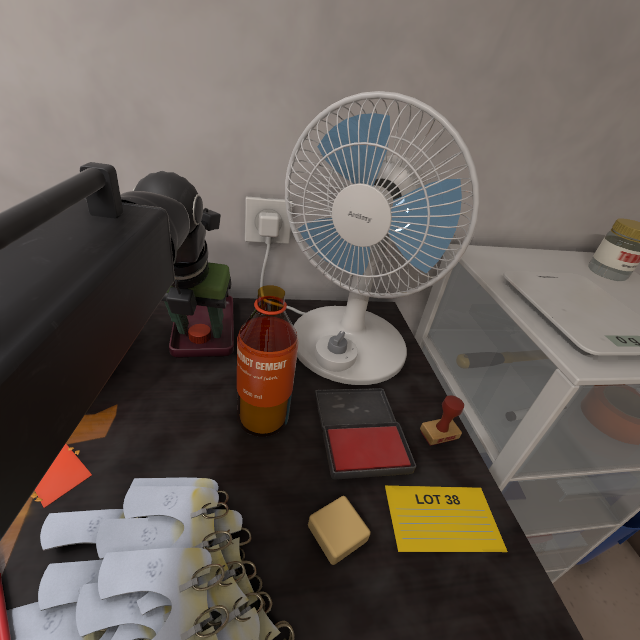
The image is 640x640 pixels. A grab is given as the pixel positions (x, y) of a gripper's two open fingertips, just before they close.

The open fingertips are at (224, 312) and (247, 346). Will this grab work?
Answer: No

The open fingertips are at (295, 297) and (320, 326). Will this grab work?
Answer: No

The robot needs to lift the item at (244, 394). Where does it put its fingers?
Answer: [[233, 314], [304, 322]]

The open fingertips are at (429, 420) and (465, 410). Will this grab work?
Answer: Yes

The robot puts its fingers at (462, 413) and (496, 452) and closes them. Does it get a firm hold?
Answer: No

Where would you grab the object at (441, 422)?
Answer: [[432, 416], [463, 415]]

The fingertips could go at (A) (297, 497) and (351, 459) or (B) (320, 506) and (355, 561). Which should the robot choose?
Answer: B

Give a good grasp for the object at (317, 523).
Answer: [[310, 550], [363, 514]]

